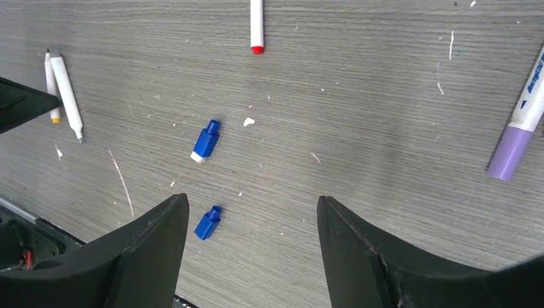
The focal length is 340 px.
**Question:** How do the spot at (x=311, y=186) and the spot at (x=473, y=222) compare, which is closer to the camera?
[1] the spot at (x=311, y=186) [2] the spot at (x=473, y=222)
**Answer:** [2]

**Question:** What distance separates the spot at (x=114, y=6) from the camera?
[1] 34.1 cm [2] 63.5 cm
**Answer:** [1]

**Question:** What is the distance between the camera and the spot at (x=160, y=195)?
[1] 33.8 cm [2] 17.4 cm
**Answer:** [1]

